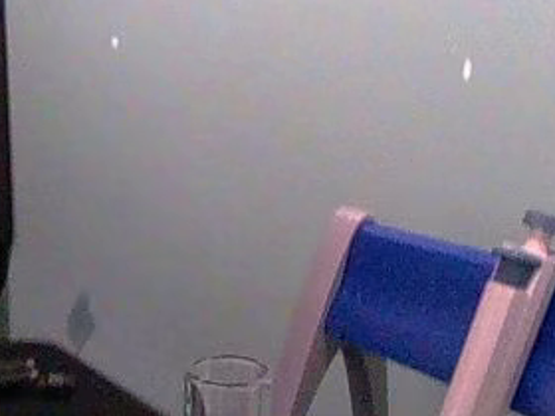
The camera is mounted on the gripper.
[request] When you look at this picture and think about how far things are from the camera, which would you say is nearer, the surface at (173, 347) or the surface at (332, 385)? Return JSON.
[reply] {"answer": "surface at (332, 385)"}
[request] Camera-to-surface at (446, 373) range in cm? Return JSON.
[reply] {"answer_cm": 39.4}
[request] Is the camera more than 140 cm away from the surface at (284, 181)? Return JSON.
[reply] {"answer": false}
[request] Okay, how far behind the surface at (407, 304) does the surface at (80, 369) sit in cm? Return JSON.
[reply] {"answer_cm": 46.6}
